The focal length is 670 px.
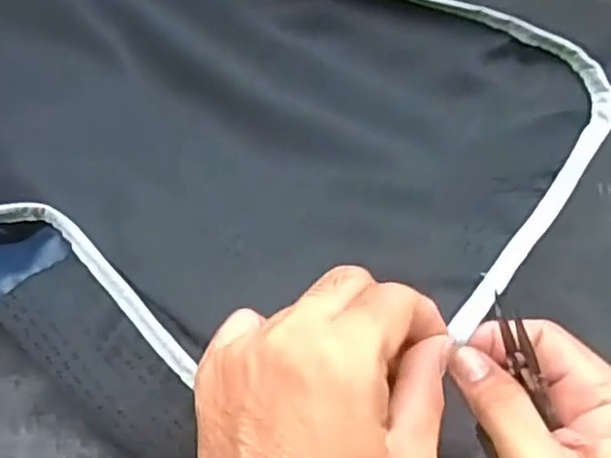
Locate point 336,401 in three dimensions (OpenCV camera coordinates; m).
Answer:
(0.011, 0.062, 0.241)

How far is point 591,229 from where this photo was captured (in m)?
0.530

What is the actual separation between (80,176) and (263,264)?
0.447ft

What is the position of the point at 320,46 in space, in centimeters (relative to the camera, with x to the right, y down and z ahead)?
(0.8, -11.7, 45.3)

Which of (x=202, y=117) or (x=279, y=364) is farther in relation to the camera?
(x=202, y=117)

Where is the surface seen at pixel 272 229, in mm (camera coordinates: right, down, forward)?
(-20, 1, 402)

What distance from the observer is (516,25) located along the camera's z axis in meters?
0.408

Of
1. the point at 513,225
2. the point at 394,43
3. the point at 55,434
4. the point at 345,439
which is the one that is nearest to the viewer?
the point at 345,439

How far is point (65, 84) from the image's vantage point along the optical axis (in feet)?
1.485

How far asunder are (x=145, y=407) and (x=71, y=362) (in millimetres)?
51

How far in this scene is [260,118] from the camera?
0.442 metres

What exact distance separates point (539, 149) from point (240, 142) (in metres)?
0.174

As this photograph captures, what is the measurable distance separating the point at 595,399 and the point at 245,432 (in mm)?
155

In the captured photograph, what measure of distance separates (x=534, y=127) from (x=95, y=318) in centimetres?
26.1

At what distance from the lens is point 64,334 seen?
0.344 m

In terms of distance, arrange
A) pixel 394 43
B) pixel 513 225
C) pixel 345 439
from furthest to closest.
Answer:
pixel 394 43, pixel 513 225, pixel 345 439

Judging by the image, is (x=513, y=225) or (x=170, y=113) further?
(x=170, y=113)

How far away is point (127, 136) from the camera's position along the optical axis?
0.443 meters

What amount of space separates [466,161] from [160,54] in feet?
0.719

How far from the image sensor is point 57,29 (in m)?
0.467

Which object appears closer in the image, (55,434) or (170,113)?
(55,434)

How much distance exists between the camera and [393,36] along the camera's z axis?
0.442m

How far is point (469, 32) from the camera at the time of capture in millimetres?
430
